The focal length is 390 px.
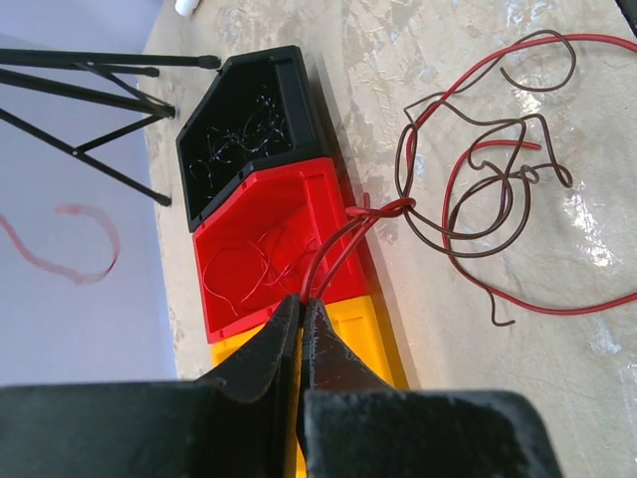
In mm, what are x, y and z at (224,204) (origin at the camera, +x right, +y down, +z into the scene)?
(-94, -35, 363)

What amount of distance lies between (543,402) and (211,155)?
388mm

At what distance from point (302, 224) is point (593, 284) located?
0.843 feet

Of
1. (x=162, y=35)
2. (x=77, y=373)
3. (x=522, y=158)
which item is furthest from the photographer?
(x=162, y=35)

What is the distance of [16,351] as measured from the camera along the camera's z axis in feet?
1.89

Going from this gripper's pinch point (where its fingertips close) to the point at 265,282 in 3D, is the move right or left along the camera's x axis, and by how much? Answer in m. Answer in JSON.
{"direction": "left", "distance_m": 0.058}

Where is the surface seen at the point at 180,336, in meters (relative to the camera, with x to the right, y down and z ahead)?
(-0.242, 0.158, 0.648)

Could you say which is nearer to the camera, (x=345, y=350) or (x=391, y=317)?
(x=345, y=350)

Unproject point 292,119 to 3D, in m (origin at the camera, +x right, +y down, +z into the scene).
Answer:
(-0.029, -0.108, 0.341)

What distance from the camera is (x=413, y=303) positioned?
11.77 inches

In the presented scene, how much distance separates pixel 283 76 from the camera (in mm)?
355

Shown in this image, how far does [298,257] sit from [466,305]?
7.14 inches

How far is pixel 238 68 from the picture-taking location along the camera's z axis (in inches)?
14.11

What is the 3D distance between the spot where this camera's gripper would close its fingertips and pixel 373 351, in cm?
15.5

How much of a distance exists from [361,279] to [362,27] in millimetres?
220

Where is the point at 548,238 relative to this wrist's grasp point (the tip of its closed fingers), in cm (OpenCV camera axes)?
(14.0, -2.7, 7.9)

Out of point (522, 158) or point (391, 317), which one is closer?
point (522, 158)

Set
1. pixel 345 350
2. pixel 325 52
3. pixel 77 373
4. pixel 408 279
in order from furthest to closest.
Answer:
1. pixel 77 373
2. pixel 325 52
3. pixel 408 279
4. pixel 345 350

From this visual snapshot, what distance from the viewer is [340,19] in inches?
14.09

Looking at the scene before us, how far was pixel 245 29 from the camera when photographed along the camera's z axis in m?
0.49

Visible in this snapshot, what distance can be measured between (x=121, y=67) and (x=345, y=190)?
50.0 centimetres

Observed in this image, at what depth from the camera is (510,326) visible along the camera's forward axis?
0.24m

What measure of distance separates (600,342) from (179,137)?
1.415ft

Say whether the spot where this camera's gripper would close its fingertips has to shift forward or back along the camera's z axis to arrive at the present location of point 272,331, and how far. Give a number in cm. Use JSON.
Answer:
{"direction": "back", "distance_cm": 4.3}

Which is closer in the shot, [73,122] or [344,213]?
[344,213]

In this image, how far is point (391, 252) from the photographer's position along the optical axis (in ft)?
1.03

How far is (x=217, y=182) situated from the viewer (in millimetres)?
437
